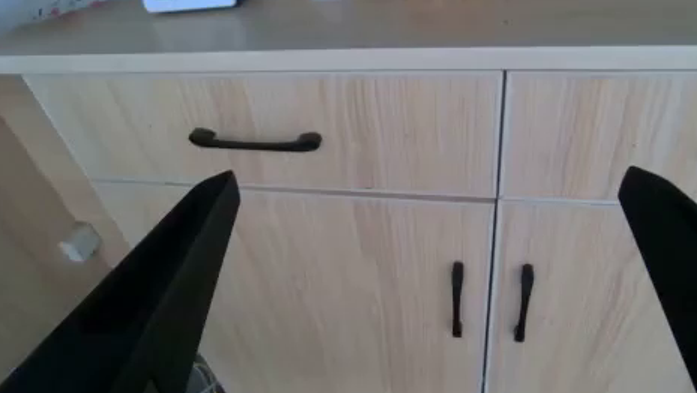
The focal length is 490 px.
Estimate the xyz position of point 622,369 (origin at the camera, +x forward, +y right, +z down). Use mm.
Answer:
(597, 356, 225)

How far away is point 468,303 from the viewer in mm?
568

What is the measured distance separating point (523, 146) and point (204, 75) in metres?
0.275

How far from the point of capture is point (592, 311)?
52.8 centimetres

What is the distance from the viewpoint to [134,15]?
50.4cm

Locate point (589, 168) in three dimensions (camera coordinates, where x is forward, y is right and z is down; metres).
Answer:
(0.396, 0.204, -0.024)

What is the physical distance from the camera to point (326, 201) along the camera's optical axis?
50.2cm

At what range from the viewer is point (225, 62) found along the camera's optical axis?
16.36 inches

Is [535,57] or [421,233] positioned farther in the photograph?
[421,233]

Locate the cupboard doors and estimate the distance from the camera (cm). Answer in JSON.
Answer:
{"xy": [490, 305], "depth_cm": 55.8}

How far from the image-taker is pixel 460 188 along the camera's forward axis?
1.455 ft

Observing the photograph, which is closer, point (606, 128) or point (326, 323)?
point (606, 128)

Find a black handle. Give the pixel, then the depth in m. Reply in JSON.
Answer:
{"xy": [254, 141], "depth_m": 0.468}

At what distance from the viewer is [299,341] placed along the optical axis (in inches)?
30.46

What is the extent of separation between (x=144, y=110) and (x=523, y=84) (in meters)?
0.345

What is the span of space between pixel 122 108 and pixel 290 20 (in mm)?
186

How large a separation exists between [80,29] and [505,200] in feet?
1.441

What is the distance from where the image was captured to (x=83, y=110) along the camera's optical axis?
51.0 cm
